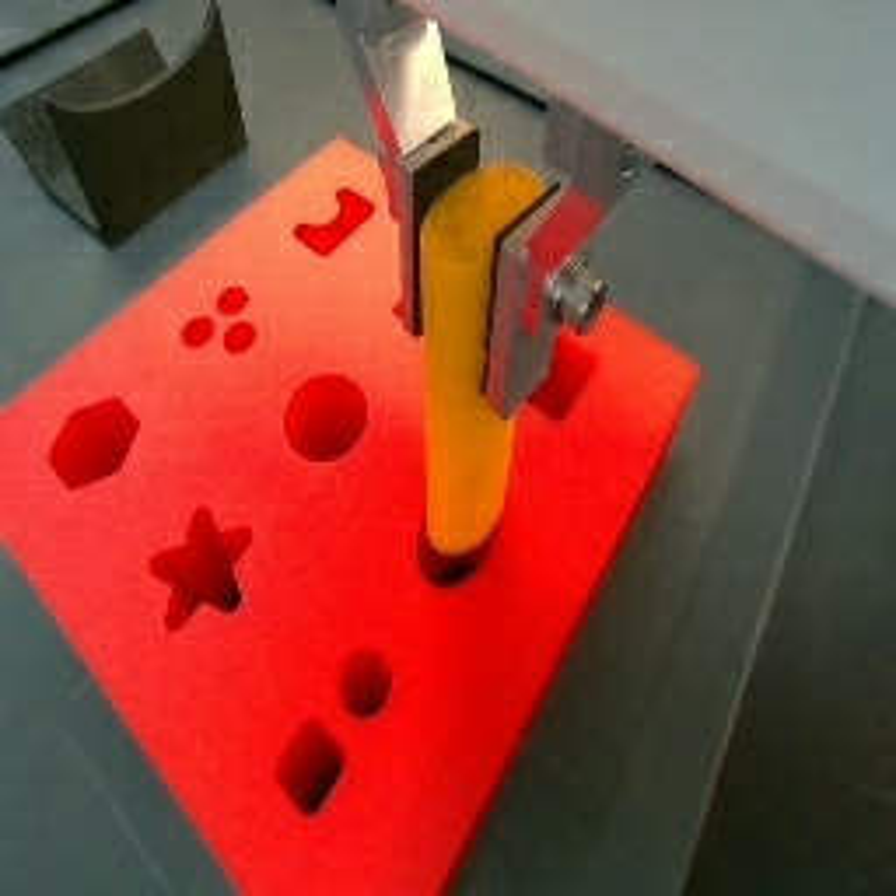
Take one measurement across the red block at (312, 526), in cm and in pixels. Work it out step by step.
True size ≈ 22.9 cm
Edge pixels: (57, 367), (547, 673)
Size in the image = √((547 − 57)² + (673 − 367)²) = 578 px
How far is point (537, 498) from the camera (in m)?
0.21
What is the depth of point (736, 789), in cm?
20.1
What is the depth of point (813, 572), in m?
0.23
